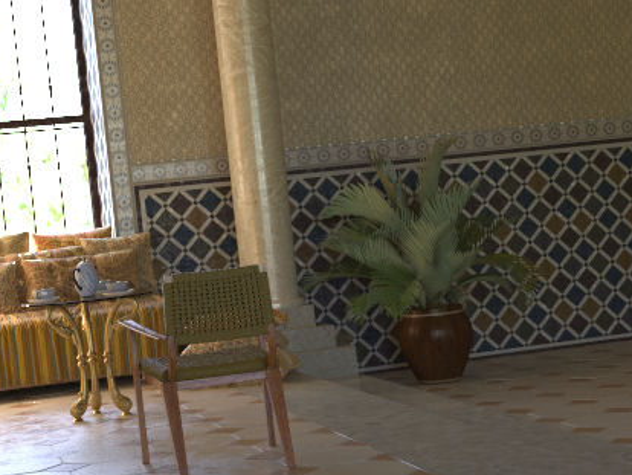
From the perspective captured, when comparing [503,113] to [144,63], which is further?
[503,113]

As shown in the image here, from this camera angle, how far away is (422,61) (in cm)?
1514

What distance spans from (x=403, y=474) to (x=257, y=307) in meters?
1.30

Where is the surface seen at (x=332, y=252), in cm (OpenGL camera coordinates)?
(17, -17, -1483)

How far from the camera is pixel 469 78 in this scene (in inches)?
603

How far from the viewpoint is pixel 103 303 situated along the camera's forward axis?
13.3m

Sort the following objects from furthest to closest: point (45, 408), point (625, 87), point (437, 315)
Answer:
point (625, 87) → point (437, 315) → point (45, 408)

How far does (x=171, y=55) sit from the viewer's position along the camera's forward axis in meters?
14.3

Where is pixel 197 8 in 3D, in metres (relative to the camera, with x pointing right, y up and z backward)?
(-1.27, 2.45, -14.42)

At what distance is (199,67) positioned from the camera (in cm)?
1441

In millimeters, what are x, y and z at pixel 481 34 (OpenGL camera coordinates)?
(1841, 2273, -15357)

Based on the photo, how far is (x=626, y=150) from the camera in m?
15.9

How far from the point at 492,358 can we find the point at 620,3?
4.34 m

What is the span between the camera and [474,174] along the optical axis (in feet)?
50.2

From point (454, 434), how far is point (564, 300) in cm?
730

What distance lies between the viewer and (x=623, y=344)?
15.5 m

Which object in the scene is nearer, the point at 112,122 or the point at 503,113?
the point at 112,122

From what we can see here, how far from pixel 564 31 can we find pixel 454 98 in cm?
155

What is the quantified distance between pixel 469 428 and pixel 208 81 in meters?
6.72

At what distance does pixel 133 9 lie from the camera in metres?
14.2

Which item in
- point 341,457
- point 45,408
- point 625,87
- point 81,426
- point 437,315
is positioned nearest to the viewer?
point 341,457

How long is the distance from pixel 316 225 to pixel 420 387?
7.51 ft

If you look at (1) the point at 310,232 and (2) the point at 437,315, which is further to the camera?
(1) the point at 310,232
